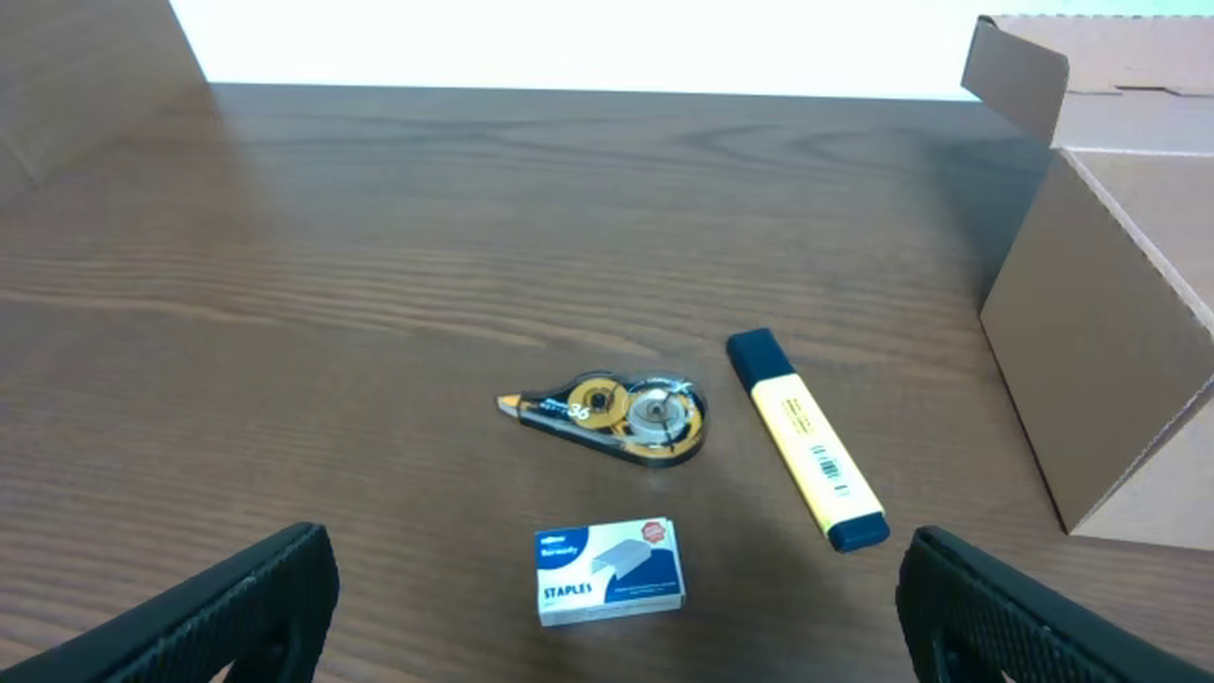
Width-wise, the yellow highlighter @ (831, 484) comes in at 2.4cm.
